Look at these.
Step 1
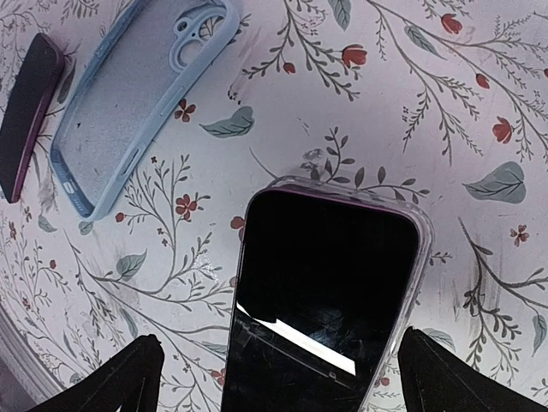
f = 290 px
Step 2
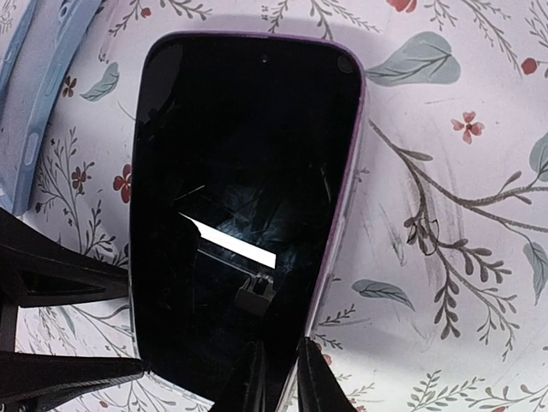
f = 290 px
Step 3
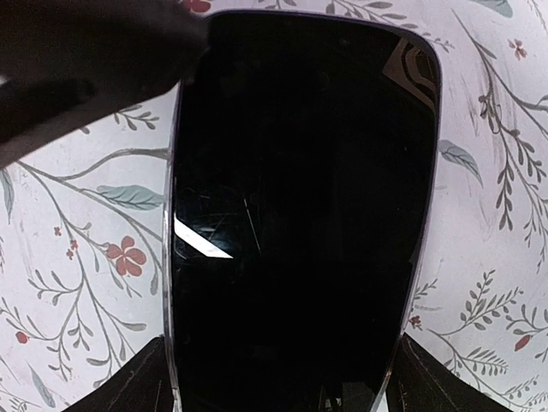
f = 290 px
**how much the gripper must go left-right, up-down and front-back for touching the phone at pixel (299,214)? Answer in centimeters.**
0.6 cm right, then 4.7 cm up, then 1.6 cm forward.

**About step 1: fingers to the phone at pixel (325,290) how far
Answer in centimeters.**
Around 3.0 cm.

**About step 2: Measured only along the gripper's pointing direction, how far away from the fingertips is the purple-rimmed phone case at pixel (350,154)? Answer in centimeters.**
Around 1.7 cm.

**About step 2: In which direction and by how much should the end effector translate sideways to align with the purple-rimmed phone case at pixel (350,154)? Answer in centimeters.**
2.0 cm right.

